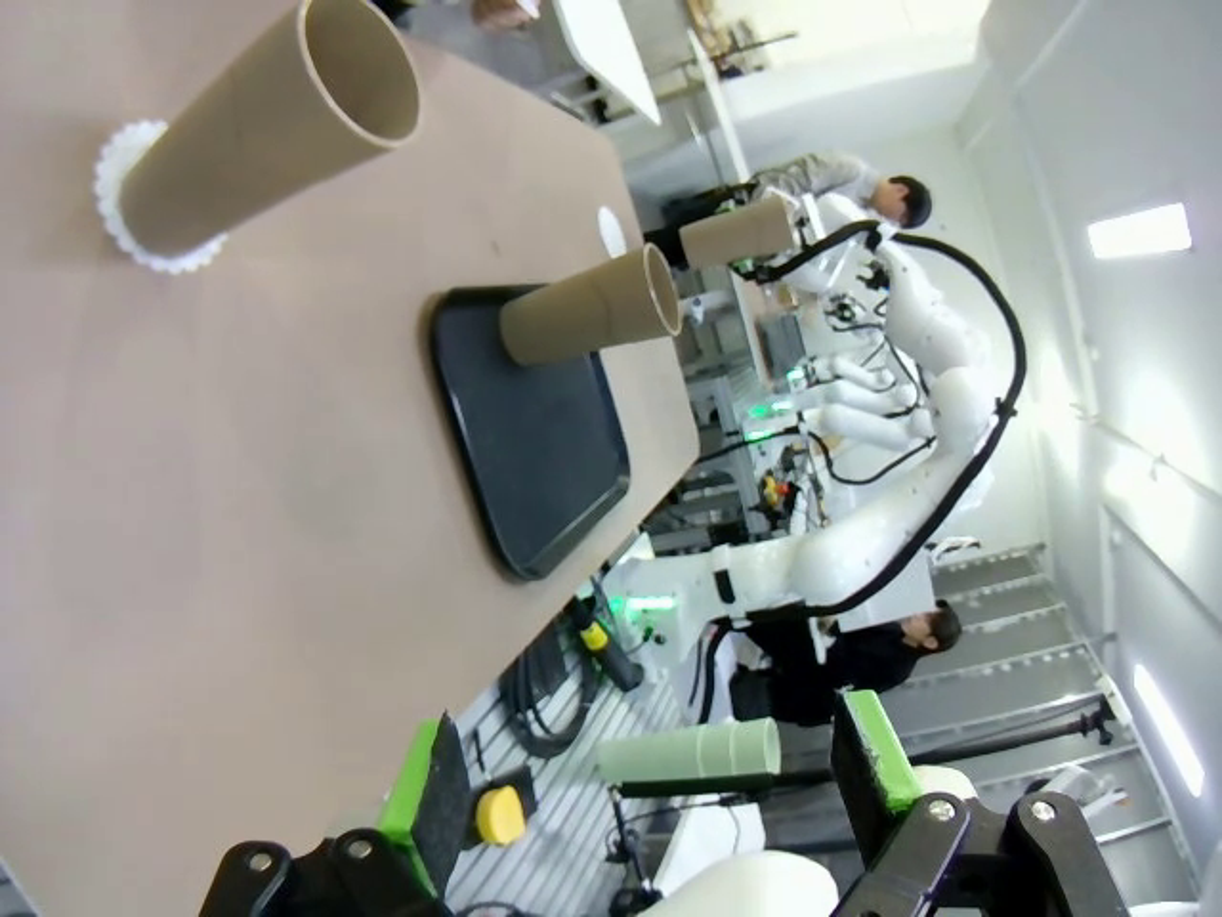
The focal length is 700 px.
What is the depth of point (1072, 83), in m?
2.47
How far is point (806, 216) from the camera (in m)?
1.06
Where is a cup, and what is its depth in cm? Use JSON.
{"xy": [621, 300], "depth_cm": 59.4}
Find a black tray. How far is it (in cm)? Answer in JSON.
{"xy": [537, 428], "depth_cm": 68.5}
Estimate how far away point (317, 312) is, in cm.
43.0
